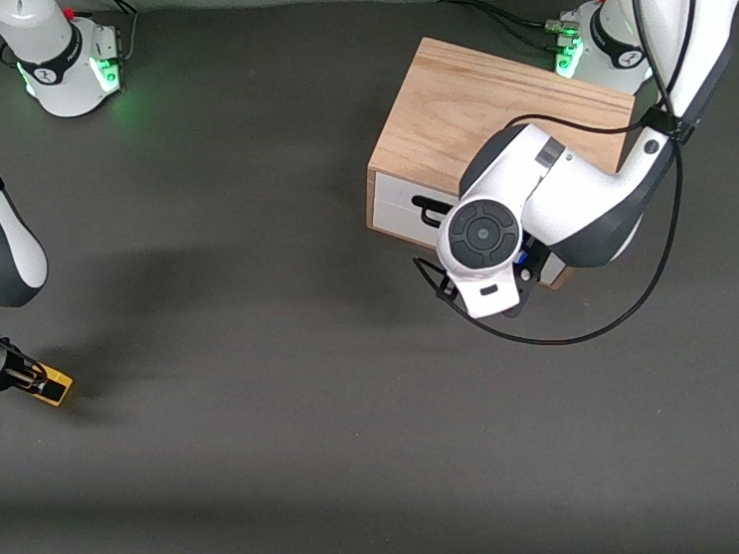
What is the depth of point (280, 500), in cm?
100.2
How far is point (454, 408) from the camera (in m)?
1.04
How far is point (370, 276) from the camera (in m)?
1.12
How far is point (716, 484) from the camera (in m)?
0.98
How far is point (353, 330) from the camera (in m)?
1.09
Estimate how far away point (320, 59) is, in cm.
127.9
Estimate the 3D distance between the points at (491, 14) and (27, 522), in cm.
125.1
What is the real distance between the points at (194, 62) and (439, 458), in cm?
89.5
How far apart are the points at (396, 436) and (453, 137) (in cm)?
47.0
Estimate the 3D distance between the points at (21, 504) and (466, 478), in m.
0.69
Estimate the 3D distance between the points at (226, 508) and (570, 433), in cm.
54.9
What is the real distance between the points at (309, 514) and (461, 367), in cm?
33.8
